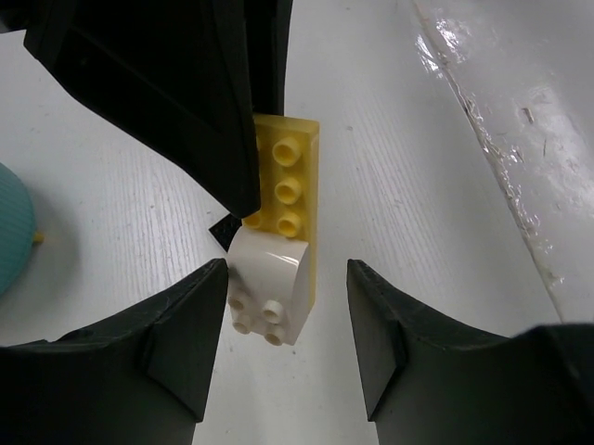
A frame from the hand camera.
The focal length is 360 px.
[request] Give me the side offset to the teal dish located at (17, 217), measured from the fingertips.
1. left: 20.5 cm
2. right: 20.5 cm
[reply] 1
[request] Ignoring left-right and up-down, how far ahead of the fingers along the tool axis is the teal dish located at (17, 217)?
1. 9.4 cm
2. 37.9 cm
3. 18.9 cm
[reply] 1
